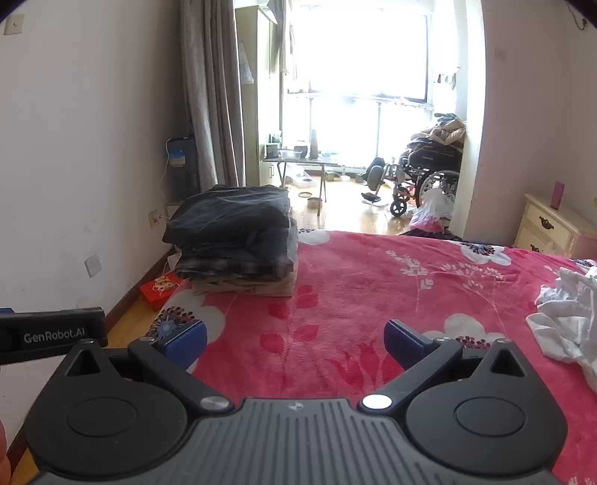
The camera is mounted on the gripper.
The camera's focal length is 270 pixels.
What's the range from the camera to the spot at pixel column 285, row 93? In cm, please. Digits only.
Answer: 236.7
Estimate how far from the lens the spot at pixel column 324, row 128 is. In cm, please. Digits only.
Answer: 314.1
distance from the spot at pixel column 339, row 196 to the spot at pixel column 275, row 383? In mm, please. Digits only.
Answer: 2562
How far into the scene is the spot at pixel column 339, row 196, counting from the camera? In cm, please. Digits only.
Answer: 278.0
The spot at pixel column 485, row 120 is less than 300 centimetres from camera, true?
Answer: Yes.
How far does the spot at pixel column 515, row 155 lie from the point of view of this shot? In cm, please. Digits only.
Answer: 131.2
